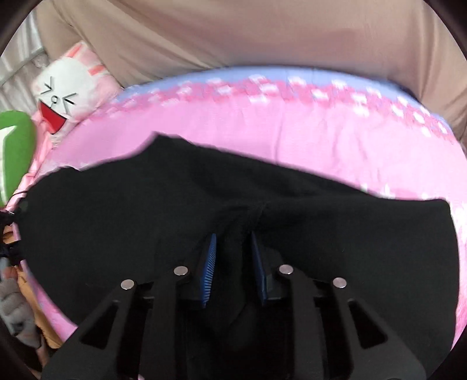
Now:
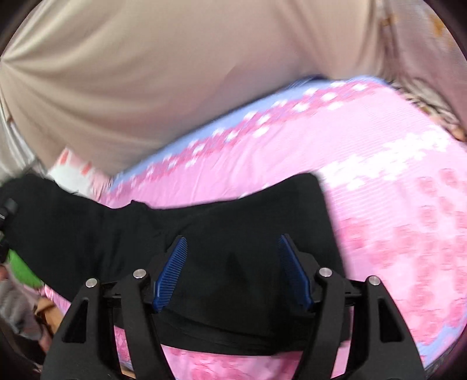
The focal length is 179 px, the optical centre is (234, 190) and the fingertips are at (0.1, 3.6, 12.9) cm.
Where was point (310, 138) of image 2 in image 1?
[416, 152]
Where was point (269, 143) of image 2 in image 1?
[375, 132]
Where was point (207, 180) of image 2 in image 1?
[295, 134]
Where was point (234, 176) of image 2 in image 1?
[343, 147]
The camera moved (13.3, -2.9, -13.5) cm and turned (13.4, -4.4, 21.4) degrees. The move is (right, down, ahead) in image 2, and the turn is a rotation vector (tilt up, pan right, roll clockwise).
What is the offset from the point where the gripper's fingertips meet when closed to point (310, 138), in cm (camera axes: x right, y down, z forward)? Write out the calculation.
Match in image 1: (416, 152)
Lens distortion: too large to triangulate
Estimated depth: about 30.8 cm
Right of the camera: about 14.3 cm
Down from the camera: about -9.9 cm
From the fingertips = (right, down, depth) - fingertips = (14.3, -9.9, 30.8) - (0.1, 3.6, 12.9) = (14.2, -13.5, 17.9) cm
Between the fingers? no
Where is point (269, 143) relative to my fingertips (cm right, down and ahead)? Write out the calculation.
Match in image 1: (375, 132)
Lens distortion: too large to triangulate
Estimated depth: about 35.3 cm
Right of the camera: about 7.1 cm
Down from the camera: about -9.6 cm
From the fingertips = (right, down, depth) - fingertips = (7.1, -9.6, 35.3) - (0.1, 3.6, 12.9) = (7.0, -13.2, 22.4) cm
Between the fingers? no
